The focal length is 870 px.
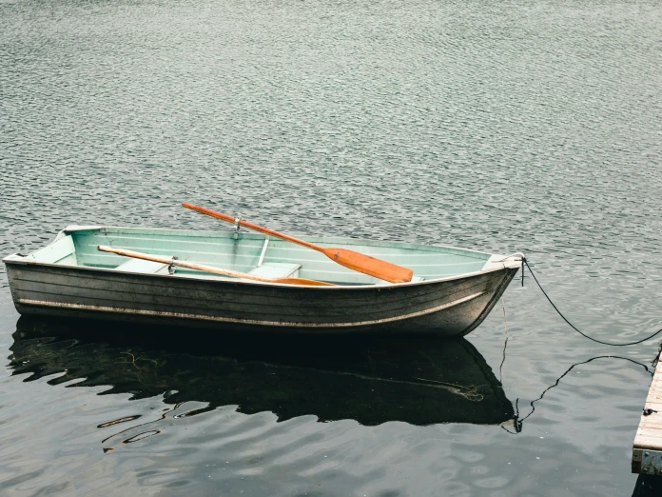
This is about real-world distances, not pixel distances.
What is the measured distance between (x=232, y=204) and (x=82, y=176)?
5.07 meters

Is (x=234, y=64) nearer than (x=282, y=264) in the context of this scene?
No

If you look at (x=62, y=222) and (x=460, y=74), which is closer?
(x=62, y=222)

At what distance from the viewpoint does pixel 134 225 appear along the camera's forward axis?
70.7 ft

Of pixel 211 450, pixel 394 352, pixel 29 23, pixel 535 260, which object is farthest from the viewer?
pixel 29 23

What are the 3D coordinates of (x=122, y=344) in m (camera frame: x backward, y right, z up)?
(-15.62, -3.76, -1.72)

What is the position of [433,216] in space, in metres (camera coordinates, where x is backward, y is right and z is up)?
(-22.14, 2.61, 0.81)

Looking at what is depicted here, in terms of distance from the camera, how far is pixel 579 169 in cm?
2572

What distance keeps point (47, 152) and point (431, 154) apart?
1225 centimetres

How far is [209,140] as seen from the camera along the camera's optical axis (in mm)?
29243

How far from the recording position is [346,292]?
14.7m

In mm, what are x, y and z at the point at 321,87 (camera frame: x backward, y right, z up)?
(-36156, -416, 6713)

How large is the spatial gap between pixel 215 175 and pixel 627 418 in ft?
51.9

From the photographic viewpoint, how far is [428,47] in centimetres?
4313

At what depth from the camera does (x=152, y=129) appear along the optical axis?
30443 mm

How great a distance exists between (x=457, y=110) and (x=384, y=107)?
277 centimetres

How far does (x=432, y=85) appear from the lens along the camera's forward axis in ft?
120

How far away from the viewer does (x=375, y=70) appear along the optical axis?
38753mm

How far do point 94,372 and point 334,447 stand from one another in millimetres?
4721

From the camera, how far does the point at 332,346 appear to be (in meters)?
15.4

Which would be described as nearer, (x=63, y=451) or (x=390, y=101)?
(x=63, y=451)

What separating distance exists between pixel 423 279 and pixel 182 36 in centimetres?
3326

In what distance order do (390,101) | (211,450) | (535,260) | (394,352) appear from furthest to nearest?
(390,101) > (535,260) > (394,352) > (211,450)
